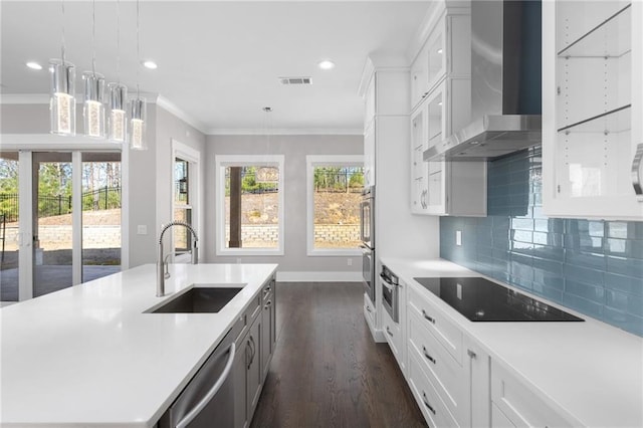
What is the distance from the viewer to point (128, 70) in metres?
3.65

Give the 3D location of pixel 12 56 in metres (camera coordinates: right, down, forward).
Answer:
(-3.07, -1.56, 3.34)

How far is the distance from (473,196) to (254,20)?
219cm

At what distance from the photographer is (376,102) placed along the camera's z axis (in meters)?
3.41

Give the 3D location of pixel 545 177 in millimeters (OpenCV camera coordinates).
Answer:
(894, -147, 1341)

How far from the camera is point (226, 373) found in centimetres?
113

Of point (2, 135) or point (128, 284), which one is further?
point (2, 135)

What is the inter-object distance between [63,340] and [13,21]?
9.61ft

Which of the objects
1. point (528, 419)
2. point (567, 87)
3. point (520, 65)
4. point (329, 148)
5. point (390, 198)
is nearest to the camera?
point (528, 419)

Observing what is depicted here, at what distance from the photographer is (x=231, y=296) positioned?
2291 millimetres

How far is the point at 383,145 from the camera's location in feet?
11.1

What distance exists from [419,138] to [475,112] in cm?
103

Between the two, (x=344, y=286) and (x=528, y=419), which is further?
(x=344, y=286)

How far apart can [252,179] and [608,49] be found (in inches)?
228

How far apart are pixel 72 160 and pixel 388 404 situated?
4.85 m

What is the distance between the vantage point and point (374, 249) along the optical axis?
3457 millimetres

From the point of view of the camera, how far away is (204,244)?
6285 millimetres

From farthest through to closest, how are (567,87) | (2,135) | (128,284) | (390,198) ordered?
(2,135), (390,198), (128,284), (567,87)

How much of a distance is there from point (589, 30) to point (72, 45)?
3889 millimetres

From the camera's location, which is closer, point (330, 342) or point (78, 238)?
point (330, 342)

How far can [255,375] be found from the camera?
2107mm

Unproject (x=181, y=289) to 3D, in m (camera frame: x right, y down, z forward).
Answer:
(-0.87, 0.47, 2.09)

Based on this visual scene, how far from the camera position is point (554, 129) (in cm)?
129
